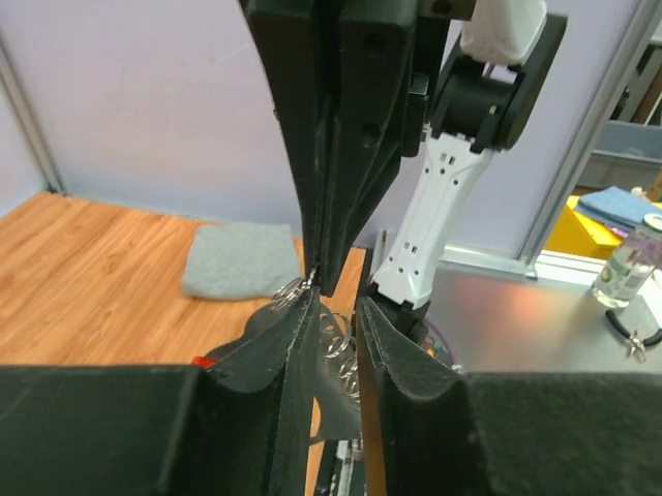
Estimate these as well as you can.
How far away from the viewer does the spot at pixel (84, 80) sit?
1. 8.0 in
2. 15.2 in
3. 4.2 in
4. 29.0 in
4.
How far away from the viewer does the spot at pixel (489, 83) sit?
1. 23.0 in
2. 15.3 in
2.
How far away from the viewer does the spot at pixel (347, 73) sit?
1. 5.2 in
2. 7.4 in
1.
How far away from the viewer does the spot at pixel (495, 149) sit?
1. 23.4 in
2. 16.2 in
2.
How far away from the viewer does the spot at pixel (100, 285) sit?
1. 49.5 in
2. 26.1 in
2.
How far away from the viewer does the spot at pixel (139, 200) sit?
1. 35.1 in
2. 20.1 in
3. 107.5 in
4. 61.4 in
1.
